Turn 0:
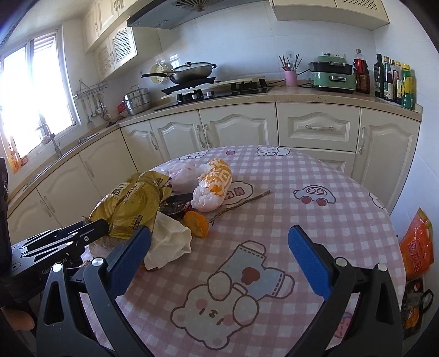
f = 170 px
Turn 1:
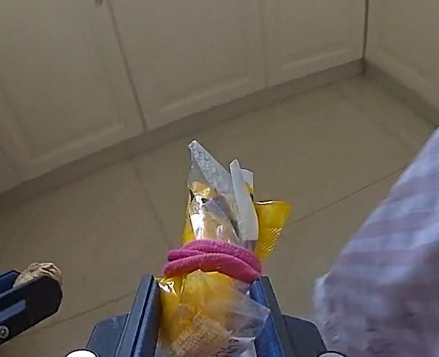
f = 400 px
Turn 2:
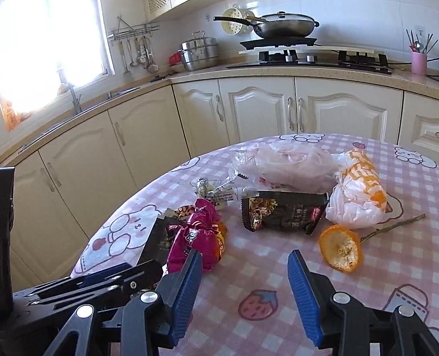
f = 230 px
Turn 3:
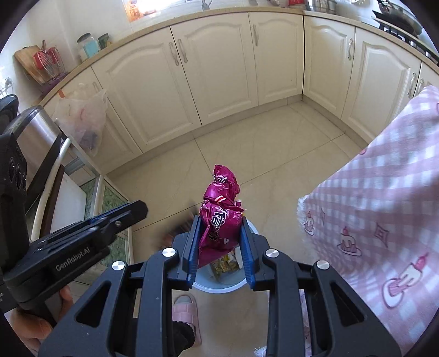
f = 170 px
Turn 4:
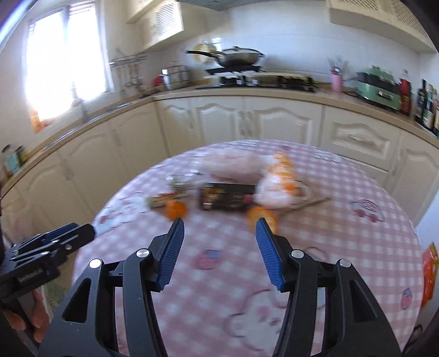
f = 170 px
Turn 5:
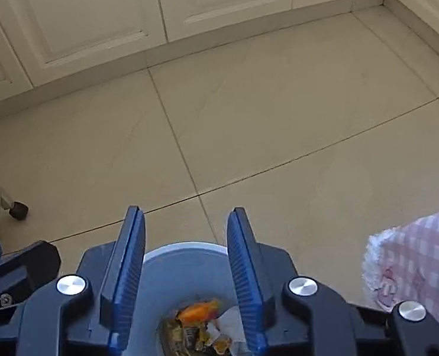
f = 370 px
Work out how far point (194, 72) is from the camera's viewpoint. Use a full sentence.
From the lens, point (194, 72) is about 1071 millimetres away.
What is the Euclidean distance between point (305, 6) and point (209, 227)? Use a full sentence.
The Euclidean distance from point (305, 6) to point (209, 227) measures 801 millimetres.
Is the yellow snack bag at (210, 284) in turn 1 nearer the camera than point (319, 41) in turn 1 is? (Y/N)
Y
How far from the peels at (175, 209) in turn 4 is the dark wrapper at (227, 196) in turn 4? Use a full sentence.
Going straight from the dark wrapper at (227, 196) in turn 4 to the peels at (175, 209) in turn 4 covers 80 millimetres.
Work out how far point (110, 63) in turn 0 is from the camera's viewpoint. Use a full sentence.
In camera coordinates, point (110, 63) in turn 0 has a depth of 1161 millimetres.
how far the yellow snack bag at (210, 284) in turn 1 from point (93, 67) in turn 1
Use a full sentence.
Point (93, 67) in turn 1 lies at a distance from the yellow snack bag at (210, 284) in turn 1 of about 1014 millimetres.
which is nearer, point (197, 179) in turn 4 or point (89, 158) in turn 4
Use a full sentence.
In the depth comparison of point (197, 179) in turn 4 and point (89, 158) in turn 4, the closer one is point (197, 179) in turn 4.
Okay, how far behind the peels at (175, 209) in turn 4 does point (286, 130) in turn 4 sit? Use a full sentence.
Point (286, 130) in turn 4 sits deeper in the scene than the peels at (175, 209) in turn 4, by 514 millimetres.
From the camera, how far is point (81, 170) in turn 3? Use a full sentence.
Point (81, 170) in turn 3 lies at roughly 548 millimetres from the camera.
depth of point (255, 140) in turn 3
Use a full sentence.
The distance from the camera to point (255, 140) in turn 3 comes out to 1021 millimetres.
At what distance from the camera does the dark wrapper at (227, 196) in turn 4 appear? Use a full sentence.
The dark wrapper at (227, 196) in turn 4 is at a depth of 250 millimetres.
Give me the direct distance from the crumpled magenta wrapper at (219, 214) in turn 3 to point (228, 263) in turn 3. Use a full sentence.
The segment joining the crumpled magenta wrapper at (219, 214) in turn 3 and point (228, 263) in turn 3 has a length of 579 millimetres.
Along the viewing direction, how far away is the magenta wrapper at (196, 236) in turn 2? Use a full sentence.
In camera coordinates, the magenta wrapper at (196, 236) in turn 2 has a depth of 174 millimetres.
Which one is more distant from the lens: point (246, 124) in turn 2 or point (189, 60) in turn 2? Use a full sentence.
Of point (246, 124) in turn 2 and point (189, 60) in turn 2, the more distant from the viewpoint is point (189, 60) in turn 2.
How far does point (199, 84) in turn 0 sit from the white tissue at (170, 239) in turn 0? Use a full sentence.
The vector from the white tissue at (170, 239) in turn 0 to point (199, 84) in turn 0 has a length of 1083 millimetres.
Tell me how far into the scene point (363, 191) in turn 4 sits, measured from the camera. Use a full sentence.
Seen from the camera, point (363, 191) in turn 4 lies at a depth of 219 millimetres.
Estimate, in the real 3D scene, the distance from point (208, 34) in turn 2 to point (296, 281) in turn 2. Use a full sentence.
Going straight from point (208, 34) in turn 2 to point (296, 281) in turn 2 covers 1905 millimetres.
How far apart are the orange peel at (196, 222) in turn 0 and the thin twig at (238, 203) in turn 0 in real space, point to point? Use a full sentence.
The actual distance between the orange peel at (196, 222) in turn 0 and the thin twig at (238, 203) in turn 0 is close to 81 millimetres.
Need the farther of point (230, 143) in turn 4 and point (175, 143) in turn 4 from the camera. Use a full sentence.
Checking point (230, 143) in turn 4 against point (175, 143) in turn 4, the farther from the camera turns out to be point (175, 143) in turn 4.
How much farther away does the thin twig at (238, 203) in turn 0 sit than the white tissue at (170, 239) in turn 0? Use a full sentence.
Relative to the camera, the thin twig at (238, 203) in turn 0 is deeper than the white tissue at (170, 239) in turn 0 by 83 millimetres.
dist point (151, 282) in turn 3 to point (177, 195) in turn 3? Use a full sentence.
The distance of point (151, 282) in turn 3 from point (177, 195) in turn 3 is about 860 millimetres.
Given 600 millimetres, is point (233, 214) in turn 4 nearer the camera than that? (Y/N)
Y
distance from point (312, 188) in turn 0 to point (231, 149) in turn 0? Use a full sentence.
The actual distance between point (312, 188) in turn 0 and point (231, 149) in turn 0 is close to 237 millimetres.
